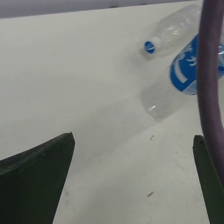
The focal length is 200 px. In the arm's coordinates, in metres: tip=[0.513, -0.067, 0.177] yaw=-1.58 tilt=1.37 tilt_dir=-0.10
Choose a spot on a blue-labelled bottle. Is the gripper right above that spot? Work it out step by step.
Blue-labelled bottle: at (190, 70)
Going straight down, the gripper lands at: (86, 173)
Offset right in the image ≈ 0.086 m
Offset up in the image ≈ 0.111 m
Image right, in the arm's axes = (cos(yaw), sin(yaw)) = (cos(-1.58), sin(-1.58)) = (-0.009, -1.000)
Image up, in the arm's axes = (-sin(yaw), cos(yaw)) = (1.000, -0.009)
Move = offset right × image right + offset up × image up = 0.086 × (-0.009, -1.000) + 0.111 × (1.000, -0.009) = (0.110, -0.087) m
Target = tip + move = (0.513, -0.067) + (0.110, -0.087) = (0.623, -0.154) m
Distance to move = √(0.110² + (-0.087)²) = 0.140 m
Lined up (within 0.02 m)? 0.140 ≥ 0.02, so no
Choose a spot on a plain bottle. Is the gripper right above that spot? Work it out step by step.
Plain bottle: at (174, 30)
Going straight down, the gripper lands at: (86, 173)
Offset right in the image ≈ 0.147 m
Offset up in the image ≈ 0.321 m
Image right, in the arm's axes = (cos(yaw), sin(yaw)) = (cos(-1.58), sin(-1.58)) = (-0.009, -1.000)
Image up, in the arm's axes = (-sin(yaw), cos(yaw)) = (1.000, -0.009)
Move = offset right × image right + offset up × image up = 0.147 × (-0.009, -1.000) + 0.321 × (1.000, -0.009) = (0.320, -0.150) m
Target = tip + move = (0.513, -0.067) + (0.320, -0.150) = (0.833, -0.217) m
Distance to move = √(0.320² + (-0.150)²) = 0.353 m
Lined up (within 0.02 m)? 0.353 ≥ 0.02, so no
